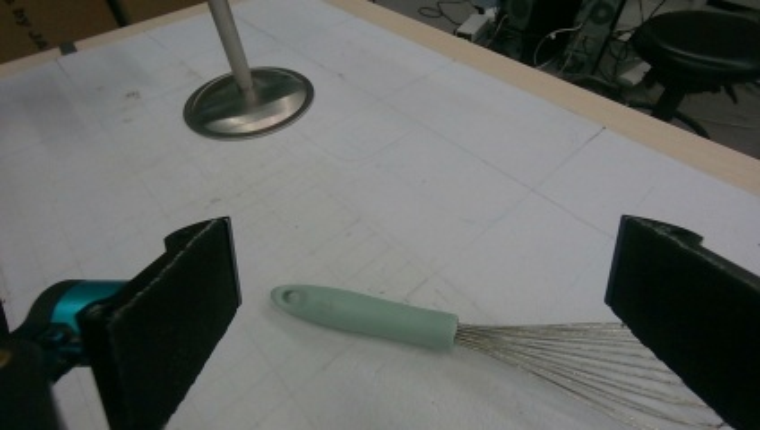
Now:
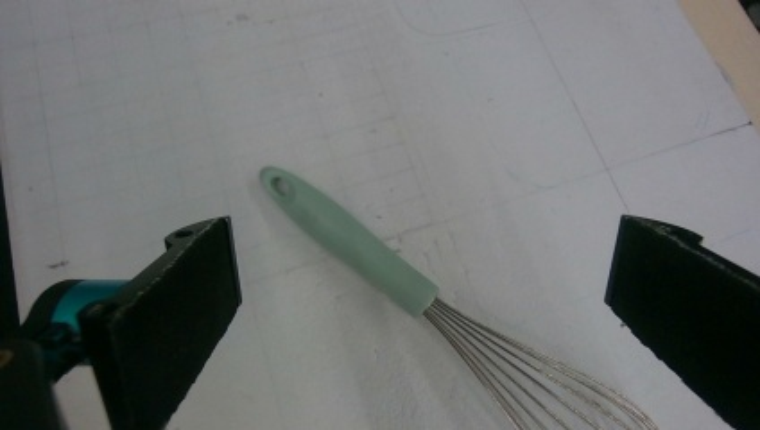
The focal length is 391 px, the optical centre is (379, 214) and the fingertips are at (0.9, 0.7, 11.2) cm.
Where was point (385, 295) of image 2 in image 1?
[418, 348]
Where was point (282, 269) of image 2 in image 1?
[318, 369]
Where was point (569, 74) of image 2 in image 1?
[469, 146]
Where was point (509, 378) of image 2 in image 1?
[564, 367]
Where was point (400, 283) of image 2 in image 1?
[424, 325]
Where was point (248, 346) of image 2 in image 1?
out of view
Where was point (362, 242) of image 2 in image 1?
[378, 308]
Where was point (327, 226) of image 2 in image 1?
[343, 309]
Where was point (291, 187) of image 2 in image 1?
[301, 293]
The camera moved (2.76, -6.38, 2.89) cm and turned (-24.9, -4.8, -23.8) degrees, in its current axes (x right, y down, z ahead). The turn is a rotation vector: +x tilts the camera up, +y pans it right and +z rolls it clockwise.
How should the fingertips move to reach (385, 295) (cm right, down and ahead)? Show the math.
In image 1: (418, 348)
Lens distortion: small
Corrected for the turn = (418, 348) rotated by (24.9, 4.8, 23.8) degrees = (427, 189)
Shift in y = 189 - 295 = -106 px
Pixels from centre = 189 - 214 = -25 px
Depth = (focal length * move down - pixels from centre * move ahead) / shift = (391 * (-6.38) - (-25) * 2.89) / (-106) = (-2494.58 - (-72.25)) / (-106) = -2422.33 / (-106) = 22.9 cm
Right of the camera = (x - centre x) * depth / focal length = (385 - 379) * 22.9 / 391 = 0.4 cm
Down from the camera = (y - centre y) * depth / focal length = (295 - 214) * 22.9 / 391 = 4.7 cm
From the fingertips = (right, down, depth) - fingertips = (0.4, 4.7, 22.9) - (0.9, 0.7, 11.2) = (-0.5, 4.0, 11.7) cm
Between the fingers? no
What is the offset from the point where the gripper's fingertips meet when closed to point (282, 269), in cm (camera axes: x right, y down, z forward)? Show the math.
In image 1: (318, 369)
Lens distortion: small
Corrected for the turn = (318, 369) rotated by (24.9, 4.8, 23.8) degrees = (334, 167)
Shift in y = 167 - 269 = -102 px
Pixels from centre = 167 - 214 = -47 px
Depth = (focal length * move down - pixels from centre * move ahead) / shift = (391 * (-6.38) - (-47) * 2.89) / (-102) = (-2494.58 - (-135.83)) / (-102) = -2358.75 / (-102) = 23.1 cm
Right of the camera = (x - centre x) * depth / focal length = (282 - 379) * 23.1 / 391 = -5.7 cm
Down from the camera = (y - centre y) * depth / focal length = (269 - 214) * 23.1 / 391 = 3.2 cm
From the fingertips = (right, down, depth) - fingertips = (-5.7, 3.2, 23.1) - (0.9, 0.7, 11.2) = (-6.6, 2.5, 11.9) cm
Between the fingers? no
